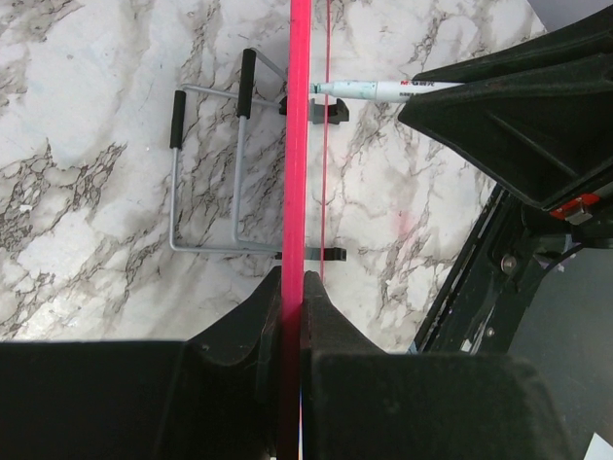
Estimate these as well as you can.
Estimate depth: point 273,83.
roughly 39.1 cm
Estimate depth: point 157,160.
roughly 34.1 cm
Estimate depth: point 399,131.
roughly 46.0 cm
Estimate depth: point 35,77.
roughly 30.4 cm
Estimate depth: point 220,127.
roughly 36.6 cm
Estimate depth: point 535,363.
roughly 55.0 cm
